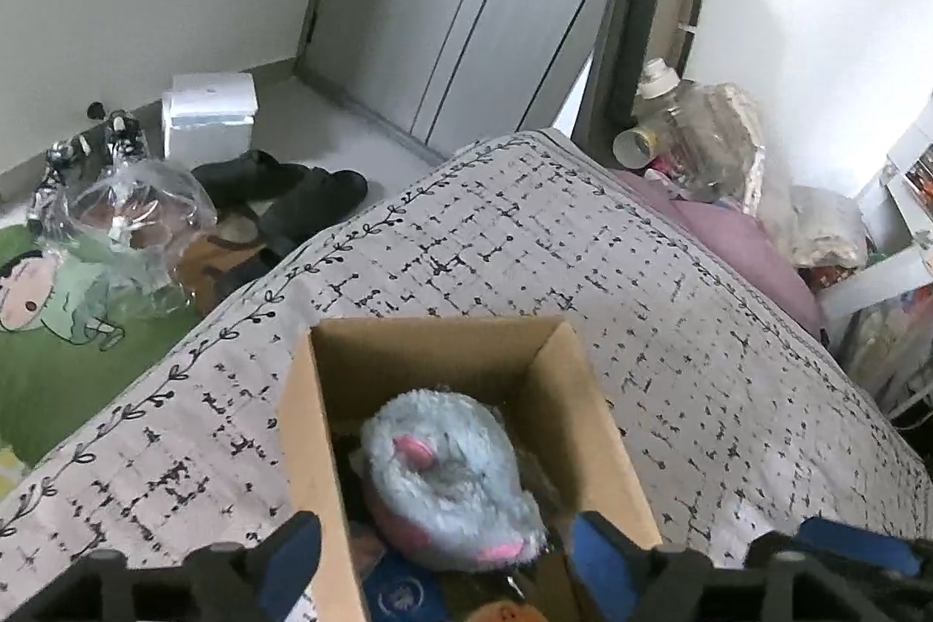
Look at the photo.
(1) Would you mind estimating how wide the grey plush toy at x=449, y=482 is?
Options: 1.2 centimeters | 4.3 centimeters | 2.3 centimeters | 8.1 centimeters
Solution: 8.1 centimeters
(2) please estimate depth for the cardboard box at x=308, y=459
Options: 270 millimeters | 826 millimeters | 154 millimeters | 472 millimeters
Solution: 270 millimeters
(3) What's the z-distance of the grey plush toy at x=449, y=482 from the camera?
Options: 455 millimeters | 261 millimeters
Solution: 261 millimeters
